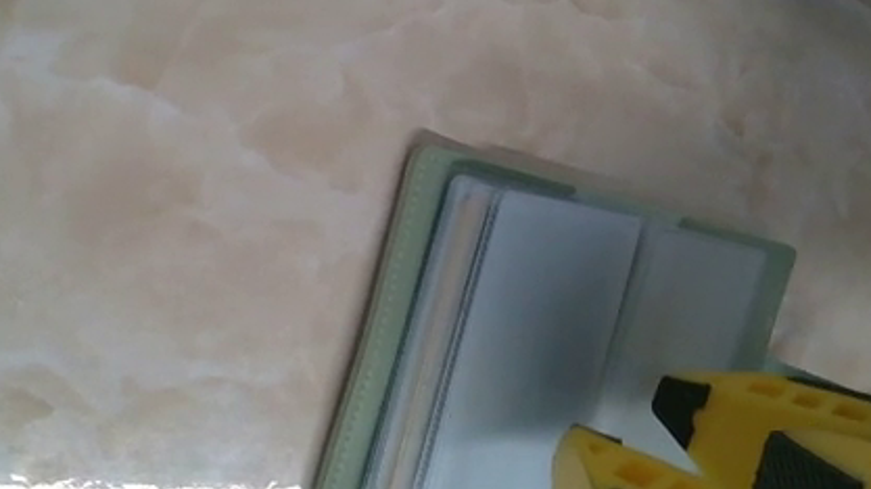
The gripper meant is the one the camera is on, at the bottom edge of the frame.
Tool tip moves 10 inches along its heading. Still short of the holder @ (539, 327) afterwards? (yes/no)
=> no
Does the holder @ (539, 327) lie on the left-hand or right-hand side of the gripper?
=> right
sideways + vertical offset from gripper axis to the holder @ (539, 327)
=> 2.0 inches right, then 3.0 inches down
